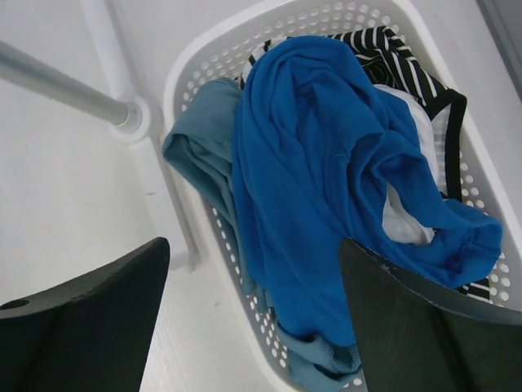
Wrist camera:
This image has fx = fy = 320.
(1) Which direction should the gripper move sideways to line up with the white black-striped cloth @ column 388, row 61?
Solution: Right
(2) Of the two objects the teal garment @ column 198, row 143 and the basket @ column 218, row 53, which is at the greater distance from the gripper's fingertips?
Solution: The basket
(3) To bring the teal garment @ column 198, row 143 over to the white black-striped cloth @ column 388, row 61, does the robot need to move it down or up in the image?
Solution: Up
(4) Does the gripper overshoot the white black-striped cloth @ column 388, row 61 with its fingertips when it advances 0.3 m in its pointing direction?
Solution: Yes
